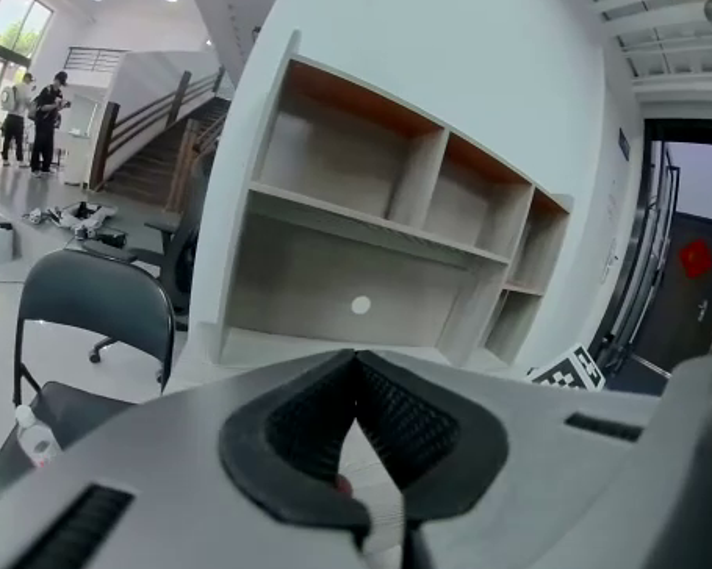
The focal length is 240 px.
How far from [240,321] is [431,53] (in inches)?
31.81

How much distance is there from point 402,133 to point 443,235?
0.287m

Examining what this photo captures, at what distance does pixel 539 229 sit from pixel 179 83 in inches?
236.39

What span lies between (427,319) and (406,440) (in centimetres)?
64.1

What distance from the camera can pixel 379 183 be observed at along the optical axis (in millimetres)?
497

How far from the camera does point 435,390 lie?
0.079 m

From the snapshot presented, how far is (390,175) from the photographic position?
0.496m

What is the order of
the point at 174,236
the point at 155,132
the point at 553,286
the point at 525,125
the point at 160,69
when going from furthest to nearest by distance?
the point at 155,132, the point at 160,69, the point at 553,286, the point at 174,236, the point at 525,125

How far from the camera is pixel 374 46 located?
35.7 centimetres

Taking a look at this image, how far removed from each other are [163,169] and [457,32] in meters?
4.243

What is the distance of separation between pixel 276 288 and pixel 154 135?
5.004 meters

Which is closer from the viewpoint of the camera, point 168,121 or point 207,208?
point 207,208

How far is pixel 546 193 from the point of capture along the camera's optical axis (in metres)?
0.502

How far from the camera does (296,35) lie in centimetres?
23.3

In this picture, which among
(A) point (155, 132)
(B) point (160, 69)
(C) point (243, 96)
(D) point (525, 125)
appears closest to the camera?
(C) point (243, 96)

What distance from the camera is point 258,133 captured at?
10.96 inches

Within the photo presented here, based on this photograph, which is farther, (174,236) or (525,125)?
(174,236)

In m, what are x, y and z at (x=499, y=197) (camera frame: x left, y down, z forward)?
(-0.405, -0.229, 0.567)

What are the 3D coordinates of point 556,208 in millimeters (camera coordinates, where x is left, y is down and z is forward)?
(-629, -210, 580)

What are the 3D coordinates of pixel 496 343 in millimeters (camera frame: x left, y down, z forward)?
(-509, 229, 798)

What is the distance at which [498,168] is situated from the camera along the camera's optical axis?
0.463m

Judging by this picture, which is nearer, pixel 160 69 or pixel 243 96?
pixel 243 96

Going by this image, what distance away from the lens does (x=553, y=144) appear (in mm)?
621
